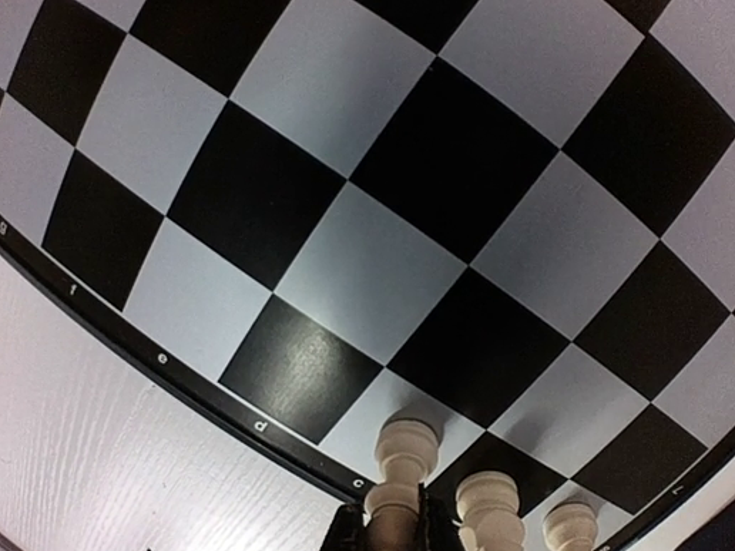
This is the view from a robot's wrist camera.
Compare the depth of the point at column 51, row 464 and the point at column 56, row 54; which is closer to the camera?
the point at column 56, row 54
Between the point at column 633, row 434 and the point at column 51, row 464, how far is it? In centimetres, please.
around 21.9 centimeters
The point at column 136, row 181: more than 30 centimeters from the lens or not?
nope
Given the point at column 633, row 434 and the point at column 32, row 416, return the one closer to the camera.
the point at column 633, row 434
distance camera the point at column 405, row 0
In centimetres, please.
around 8.7 centimeters
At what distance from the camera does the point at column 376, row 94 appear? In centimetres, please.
around 9.4 centimeters
